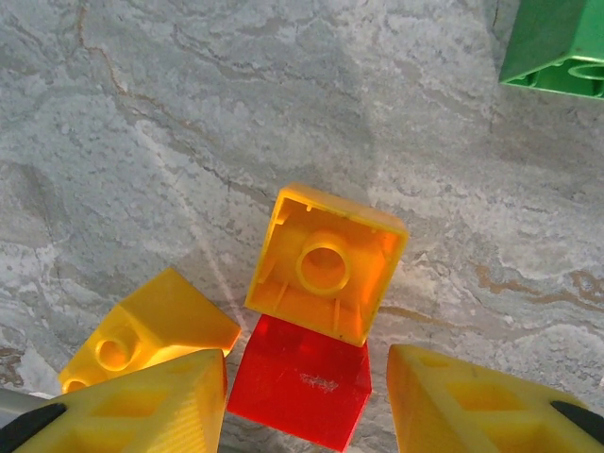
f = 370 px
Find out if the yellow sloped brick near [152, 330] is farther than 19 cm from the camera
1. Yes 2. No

2

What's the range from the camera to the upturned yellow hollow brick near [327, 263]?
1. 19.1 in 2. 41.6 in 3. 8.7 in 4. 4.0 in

4

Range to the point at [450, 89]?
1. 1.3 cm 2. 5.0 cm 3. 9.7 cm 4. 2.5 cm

3

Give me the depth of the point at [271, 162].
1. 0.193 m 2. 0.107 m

2

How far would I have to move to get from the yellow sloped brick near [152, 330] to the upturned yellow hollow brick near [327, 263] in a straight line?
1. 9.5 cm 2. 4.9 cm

2

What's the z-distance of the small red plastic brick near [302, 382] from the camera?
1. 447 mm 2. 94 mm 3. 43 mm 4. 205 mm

2

